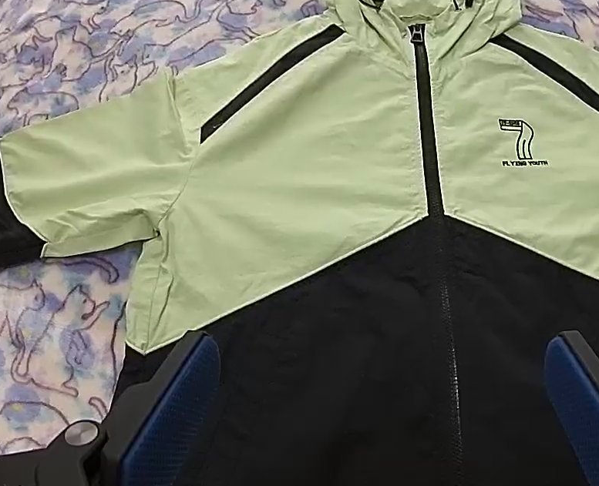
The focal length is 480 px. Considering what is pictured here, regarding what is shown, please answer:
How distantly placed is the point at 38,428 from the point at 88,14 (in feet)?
1.912

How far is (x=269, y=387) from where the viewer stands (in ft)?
1.249

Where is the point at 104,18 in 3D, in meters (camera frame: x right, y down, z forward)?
(-0.309, -0.329, 0.622)

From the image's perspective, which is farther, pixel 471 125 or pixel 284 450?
pixel 471 125

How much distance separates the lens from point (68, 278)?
0.460 metres

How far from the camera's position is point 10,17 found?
26.21 inches

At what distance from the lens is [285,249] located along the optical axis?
43.5 centimetres

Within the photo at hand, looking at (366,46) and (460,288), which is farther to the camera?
(366,46)

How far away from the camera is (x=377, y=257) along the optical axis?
1.383 feet

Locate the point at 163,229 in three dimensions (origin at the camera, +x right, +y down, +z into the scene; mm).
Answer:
(-130, -11, 443)

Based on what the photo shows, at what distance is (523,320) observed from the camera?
0.375 m

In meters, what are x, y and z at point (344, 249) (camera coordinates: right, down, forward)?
(0.041, 0.006, 0.428)

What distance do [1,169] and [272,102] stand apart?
1.215 feet

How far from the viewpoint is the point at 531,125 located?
18.21 inches

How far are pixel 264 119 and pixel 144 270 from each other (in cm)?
19.7

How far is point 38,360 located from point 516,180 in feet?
1.704

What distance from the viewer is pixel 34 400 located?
406 millimetres

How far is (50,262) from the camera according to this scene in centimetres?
47.0

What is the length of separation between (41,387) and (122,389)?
104 millimetres

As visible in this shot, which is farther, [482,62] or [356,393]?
[482,62]

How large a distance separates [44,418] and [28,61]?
1.711 ft
